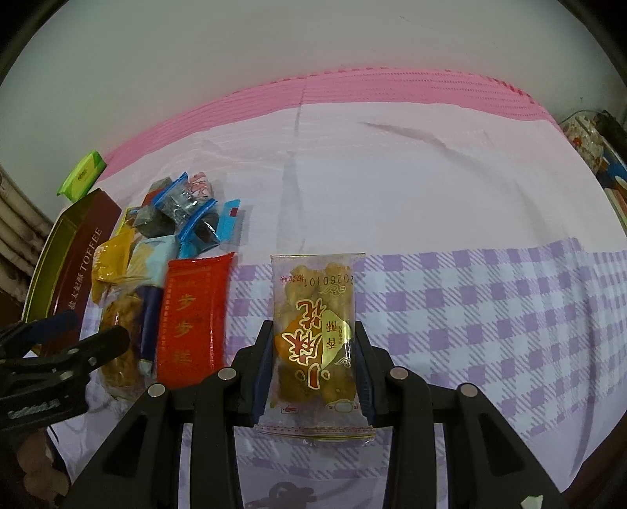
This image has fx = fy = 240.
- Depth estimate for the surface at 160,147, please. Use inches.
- 12.6 in
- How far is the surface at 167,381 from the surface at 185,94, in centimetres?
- 50.9 cm
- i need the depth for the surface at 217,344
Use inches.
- 5.3 in
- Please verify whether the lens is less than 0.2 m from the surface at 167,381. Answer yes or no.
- Yes
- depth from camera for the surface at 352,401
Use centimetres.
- 9.3 cm
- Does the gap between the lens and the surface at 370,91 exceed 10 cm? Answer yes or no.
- Yes
